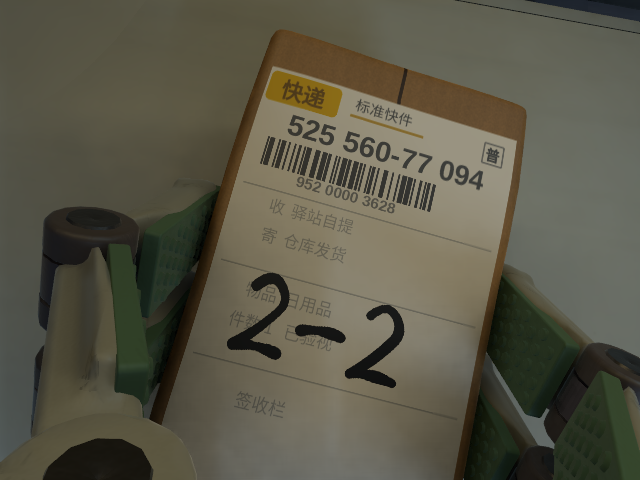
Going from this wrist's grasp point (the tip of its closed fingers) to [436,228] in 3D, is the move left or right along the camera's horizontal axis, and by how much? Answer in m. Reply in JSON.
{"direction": "right", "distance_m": 0.027}

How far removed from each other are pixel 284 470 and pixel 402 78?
107 mm

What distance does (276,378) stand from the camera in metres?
0.10

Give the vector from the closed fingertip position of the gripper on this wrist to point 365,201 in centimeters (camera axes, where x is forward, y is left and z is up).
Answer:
(-1.4, -0.8, 3.2)

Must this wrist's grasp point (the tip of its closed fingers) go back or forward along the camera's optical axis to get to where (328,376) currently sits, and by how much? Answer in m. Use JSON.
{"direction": "back", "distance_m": 0.022}

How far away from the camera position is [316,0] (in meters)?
0.20

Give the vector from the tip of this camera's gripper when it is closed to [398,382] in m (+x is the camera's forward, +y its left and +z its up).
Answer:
(-0.020, -0.015, -0.014)

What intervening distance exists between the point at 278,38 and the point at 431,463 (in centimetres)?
11.8

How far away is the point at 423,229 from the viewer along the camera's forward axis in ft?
0.37

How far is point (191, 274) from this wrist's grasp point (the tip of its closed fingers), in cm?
4.6

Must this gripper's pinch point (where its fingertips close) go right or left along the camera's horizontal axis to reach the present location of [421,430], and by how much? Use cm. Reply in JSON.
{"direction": "right", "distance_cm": 2.1}

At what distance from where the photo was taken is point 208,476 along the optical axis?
3.93 inches

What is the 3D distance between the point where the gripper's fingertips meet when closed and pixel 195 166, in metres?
0.10

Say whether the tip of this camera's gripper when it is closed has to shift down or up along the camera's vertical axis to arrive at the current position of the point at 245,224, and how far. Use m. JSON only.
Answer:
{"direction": "up", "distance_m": 0.026}

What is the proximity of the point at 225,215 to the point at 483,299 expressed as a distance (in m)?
0.07

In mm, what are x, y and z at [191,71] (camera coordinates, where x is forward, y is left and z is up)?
(188, 57, 74)

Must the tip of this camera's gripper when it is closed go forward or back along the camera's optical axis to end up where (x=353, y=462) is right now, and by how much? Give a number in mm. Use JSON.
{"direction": "back", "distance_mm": 24}

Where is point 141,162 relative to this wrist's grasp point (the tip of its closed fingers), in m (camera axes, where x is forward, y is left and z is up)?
(0.053, 0.080, 0.054)

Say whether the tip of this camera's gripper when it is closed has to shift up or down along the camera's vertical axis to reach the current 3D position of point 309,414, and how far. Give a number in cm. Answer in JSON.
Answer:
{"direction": "down", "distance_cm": 2.1}

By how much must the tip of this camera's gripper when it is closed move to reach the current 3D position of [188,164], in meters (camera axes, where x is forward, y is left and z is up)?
(0.055, 0.061, 0.054)
